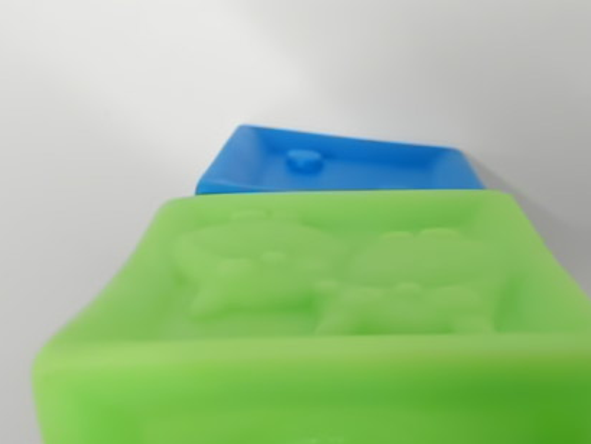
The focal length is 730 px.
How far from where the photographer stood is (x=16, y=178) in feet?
0.590

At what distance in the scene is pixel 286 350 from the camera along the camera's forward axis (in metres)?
0.070

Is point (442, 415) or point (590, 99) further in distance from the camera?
point (590, 99)

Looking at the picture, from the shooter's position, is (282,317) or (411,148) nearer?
(282,317)

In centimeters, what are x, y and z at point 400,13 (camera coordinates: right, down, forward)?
(2.3, -4.6, 16.1)

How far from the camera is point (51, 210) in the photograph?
7.15 inches

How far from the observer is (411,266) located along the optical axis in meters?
0.085

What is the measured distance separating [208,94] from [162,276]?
9.1cm

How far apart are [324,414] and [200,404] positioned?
0.012 m

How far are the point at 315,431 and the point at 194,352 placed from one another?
1.4 centimetres

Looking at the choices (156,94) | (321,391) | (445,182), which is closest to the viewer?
(321,391)

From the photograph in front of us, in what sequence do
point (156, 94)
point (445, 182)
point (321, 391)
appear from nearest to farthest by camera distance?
point (321, 391)
point (445, 182)
point (156, 94)

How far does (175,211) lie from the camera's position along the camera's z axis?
10.3 centimetres

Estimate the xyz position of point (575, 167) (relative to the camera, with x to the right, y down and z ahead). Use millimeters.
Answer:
(66, -13, 168)

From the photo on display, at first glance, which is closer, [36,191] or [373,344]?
[373,344]

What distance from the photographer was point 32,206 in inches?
7.15

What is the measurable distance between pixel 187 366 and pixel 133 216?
0.115m

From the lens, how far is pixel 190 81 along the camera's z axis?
6.68 inches

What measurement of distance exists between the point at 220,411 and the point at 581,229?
0.128 m

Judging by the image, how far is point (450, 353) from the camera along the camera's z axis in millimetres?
69

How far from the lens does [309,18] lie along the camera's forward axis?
0.535 feet

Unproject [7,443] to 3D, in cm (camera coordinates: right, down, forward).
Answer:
(-7.5, 5.8, 20.2)
